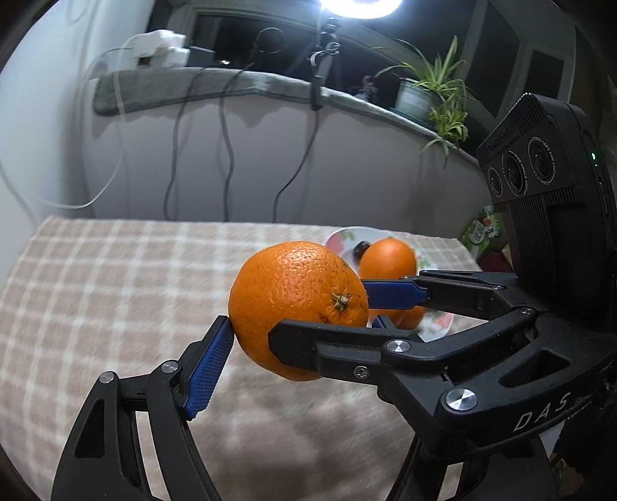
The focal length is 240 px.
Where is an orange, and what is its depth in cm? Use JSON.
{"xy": [292, 280], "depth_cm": 9.8}
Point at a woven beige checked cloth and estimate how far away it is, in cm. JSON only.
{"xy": [170, 284], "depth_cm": 20.4}
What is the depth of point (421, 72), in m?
0.434
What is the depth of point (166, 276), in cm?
20.8
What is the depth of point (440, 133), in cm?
37.9
